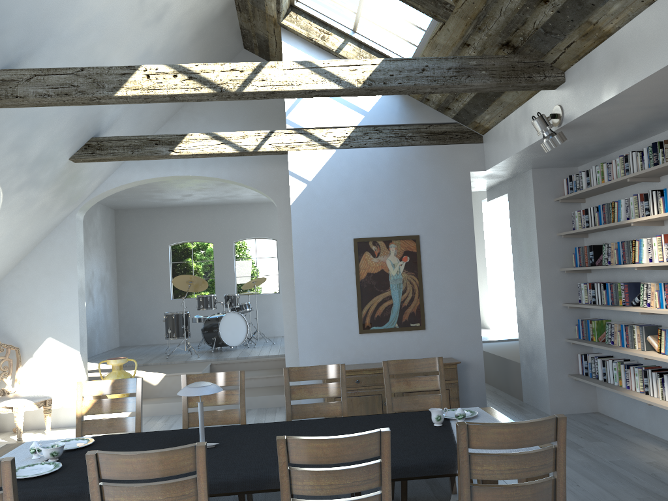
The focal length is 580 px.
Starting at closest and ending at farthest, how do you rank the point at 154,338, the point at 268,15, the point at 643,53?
the point at 643,53 < the point at 268,15 < the point at 154,338

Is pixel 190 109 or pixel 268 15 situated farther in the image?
pixel 190 109

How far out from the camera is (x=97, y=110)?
5.89m

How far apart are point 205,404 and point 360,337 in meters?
2.43

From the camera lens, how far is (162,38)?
5798mm

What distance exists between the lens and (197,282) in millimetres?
10120

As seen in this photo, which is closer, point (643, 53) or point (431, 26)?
point (643, 53)

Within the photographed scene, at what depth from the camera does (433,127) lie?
653cm

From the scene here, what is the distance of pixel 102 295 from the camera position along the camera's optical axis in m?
11.4

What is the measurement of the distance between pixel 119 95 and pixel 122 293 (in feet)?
29.1

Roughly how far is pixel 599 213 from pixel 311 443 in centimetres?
464

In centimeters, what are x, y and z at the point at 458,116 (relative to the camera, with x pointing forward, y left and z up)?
(640, -137, 148)

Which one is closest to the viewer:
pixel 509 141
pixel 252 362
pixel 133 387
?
pixel 133 387

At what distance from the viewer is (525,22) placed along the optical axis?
425cm

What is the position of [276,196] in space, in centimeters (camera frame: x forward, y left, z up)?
(762, 76, 72)

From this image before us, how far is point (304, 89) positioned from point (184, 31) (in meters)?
2.35

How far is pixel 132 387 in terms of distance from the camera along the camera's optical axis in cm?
421

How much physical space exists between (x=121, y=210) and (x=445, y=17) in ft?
31.6

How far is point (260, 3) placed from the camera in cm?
615

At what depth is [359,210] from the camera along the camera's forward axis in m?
6.40

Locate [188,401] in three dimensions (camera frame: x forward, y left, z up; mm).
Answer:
(4205, 1060, -1098)

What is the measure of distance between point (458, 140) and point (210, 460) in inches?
187

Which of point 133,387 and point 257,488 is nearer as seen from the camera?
point 257,488
